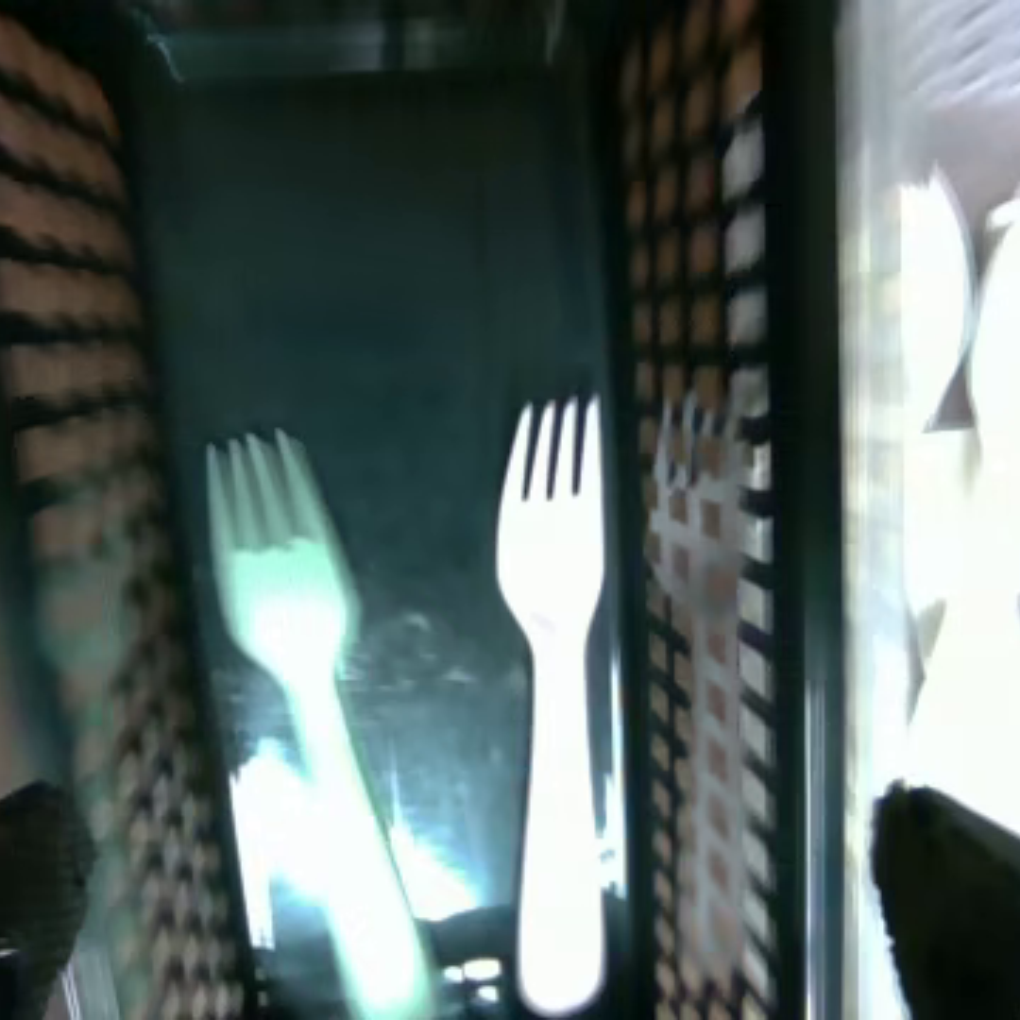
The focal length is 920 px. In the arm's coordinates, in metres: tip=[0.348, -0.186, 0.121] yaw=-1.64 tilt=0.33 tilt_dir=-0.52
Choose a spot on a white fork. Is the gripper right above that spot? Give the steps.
White fork: at (551, 522)
Going straight down, the gripper lands at: (390, 573)
Offset right in the picture ≈ 0.037 m
Offset up in the picture ≈ 0.012 m
Picture right, in the arm's axes = (cos(yaw), sin(yaw)) = (cos(-1.64), sin(-1.64)) = (-0.069, -0.998)
Picture up, in the arm's axes = (-sin(yaw), cos(yaw)) = (0.998, -0.069)
Move = offset right · picture right + offset up · picture up = 0.037 · (-0.069, -0.998) + 0.012 · (0.998, -0.069) = (0.009, -0.038) m
New position = tip + move = (0.348, -0.186) + (0.009, -0.038) = (0.357, -0.224) m
Length of the move = √(0.009² + (-0.038)²) = 0.039 m
Lined up (within 0.02 m)? 0.039 ≥ 0.02, so no
